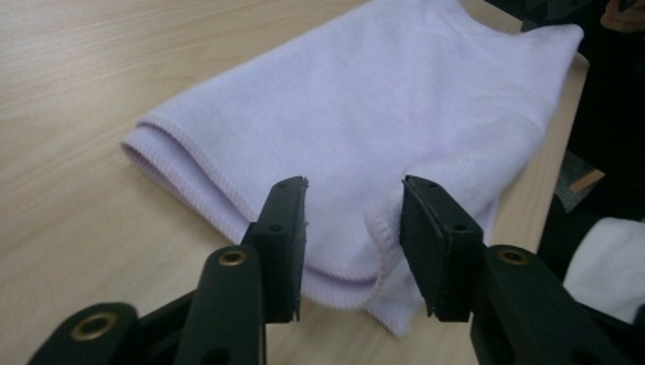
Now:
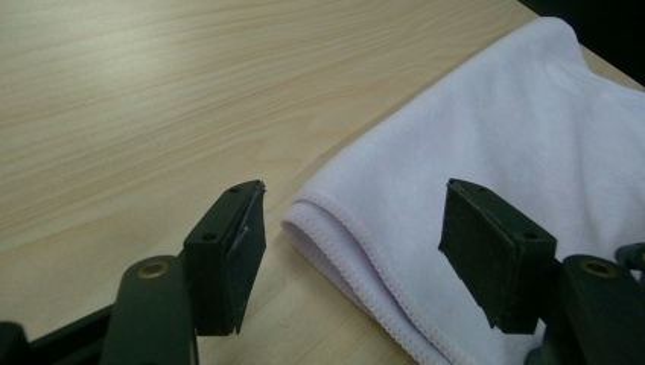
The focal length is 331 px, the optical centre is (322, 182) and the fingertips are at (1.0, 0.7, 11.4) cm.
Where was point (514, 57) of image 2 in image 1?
[388, 9]
